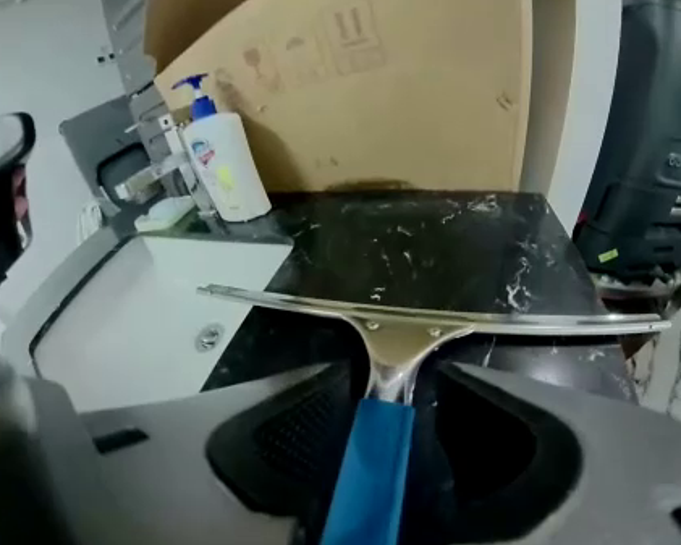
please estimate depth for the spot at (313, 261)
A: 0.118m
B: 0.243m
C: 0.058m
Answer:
B
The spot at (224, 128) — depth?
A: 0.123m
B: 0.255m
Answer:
B
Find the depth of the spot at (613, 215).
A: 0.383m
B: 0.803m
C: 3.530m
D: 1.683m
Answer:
A
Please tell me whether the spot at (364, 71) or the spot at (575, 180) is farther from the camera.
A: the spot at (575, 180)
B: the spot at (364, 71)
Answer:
A
